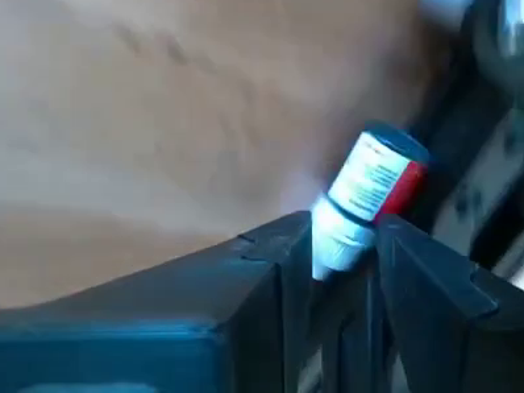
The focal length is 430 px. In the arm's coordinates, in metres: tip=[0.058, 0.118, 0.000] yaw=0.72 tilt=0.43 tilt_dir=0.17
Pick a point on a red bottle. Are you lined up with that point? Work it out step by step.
Red bottle: pixel (387, 176)
Where the gripper would land: (350, 228)
Offset right in the image ≈ 0.010 m
Offset up in the image ≈ 0.013 m
Image right, in the arm's axes = (cos(yaw), sin(yaw)) = (cos(0.72), sin(0.72)) = (0.752, 0.659)
Image up, in the arm's axes = (-sin(yaw), cos(yaw)) = (-0.659, 0.752)
Move = offset right × image right + offset up × image up = 0.010 × (0.752, 0.659) + 0.013 × (-0.659, 0.752) = (-0.001, 0.016) m
Goal = tip + move = (0.058, 0.118) + (-0.001, 0.016) = (0.057, 0.134) m
Length of the move = √((-0.001)² + 0.016²) = 0.016 m
Lined up (within 0.02 m)? 0.016 < 0.02, so yes
